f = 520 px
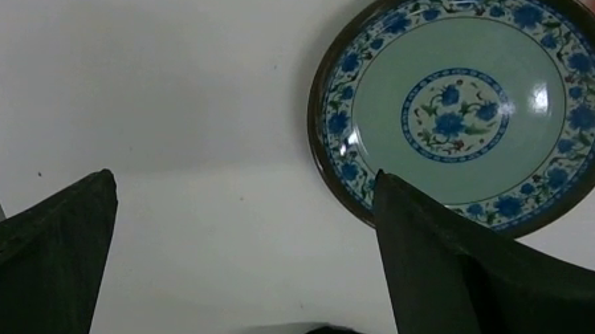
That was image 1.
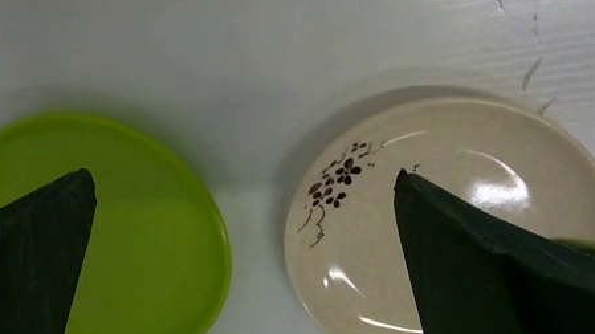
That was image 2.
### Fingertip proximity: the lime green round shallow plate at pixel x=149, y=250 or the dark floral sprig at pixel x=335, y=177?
the dark floral sprig

